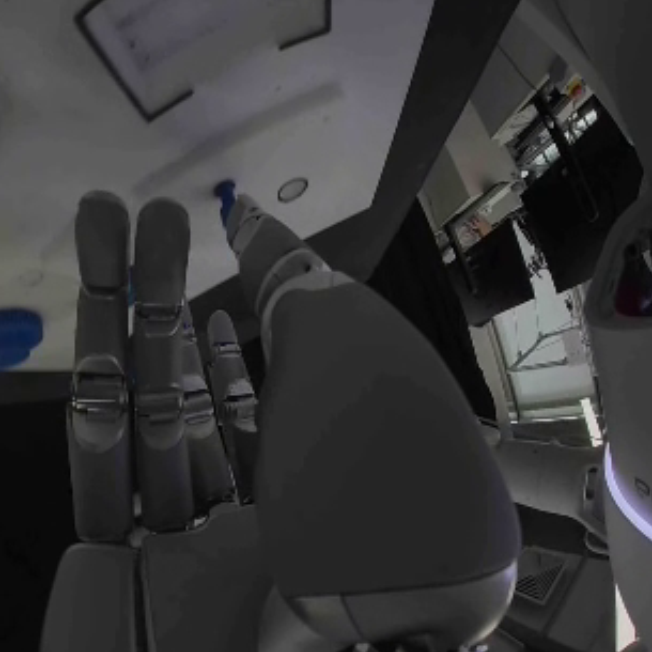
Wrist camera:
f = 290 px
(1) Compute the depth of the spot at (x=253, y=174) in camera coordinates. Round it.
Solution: 15 centimeters from the camera.
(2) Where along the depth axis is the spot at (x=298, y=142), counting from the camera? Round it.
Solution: The camera is 15 centimeters from the spot at (x=298, y=142).
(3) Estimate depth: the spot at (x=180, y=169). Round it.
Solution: The depth is 12 centimeters.
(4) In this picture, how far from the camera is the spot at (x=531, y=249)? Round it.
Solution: Approximately 267 centimeters.
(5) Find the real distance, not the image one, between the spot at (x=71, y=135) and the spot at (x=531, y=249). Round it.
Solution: approx 353 centimeters
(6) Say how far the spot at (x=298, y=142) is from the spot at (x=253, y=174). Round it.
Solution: Approximately 3 centimeters.
